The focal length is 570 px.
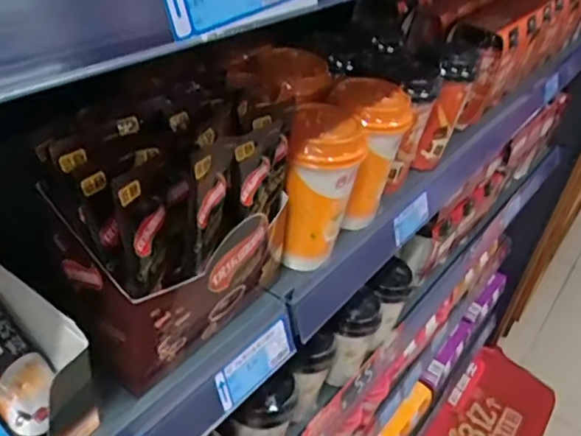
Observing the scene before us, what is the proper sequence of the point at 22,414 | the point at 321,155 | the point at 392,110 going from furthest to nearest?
the point at 392,110
the point at 321,155
the point at 22,414

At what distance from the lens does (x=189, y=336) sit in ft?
1.324

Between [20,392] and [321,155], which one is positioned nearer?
[20,392]

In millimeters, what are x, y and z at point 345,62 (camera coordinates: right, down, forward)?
(60, -171, 624)

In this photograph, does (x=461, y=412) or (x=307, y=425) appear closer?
(x=307, y=425)

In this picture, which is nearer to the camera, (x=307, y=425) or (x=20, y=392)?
(x=20, y=392)

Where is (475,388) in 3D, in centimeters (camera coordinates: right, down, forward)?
(58.0, 53.4, 178.0)

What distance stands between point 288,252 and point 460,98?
312 millimetres

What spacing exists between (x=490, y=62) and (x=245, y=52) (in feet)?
1.226

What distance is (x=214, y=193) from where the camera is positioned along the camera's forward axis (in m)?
0.363

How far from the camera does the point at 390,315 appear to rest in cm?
79.0

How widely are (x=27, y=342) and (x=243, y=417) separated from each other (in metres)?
0.285

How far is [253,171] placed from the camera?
0.392 m

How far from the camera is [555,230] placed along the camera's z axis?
195.6 centimetres

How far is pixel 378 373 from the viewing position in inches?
34.11

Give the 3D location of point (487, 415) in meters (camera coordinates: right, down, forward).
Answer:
(0.597, 0.597, 1.724)

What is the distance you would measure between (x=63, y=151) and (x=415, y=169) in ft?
1.557

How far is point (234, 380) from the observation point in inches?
17.52

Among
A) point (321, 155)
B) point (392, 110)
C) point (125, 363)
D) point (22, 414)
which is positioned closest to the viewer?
point (22, 414)

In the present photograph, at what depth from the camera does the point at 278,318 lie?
48.2 centimetres

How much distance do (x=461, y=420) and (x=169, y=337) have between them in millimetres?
1532

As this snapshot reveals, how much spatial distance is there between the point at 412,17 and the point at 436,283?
0.519m

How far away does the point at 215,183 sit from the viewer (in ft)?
1.182
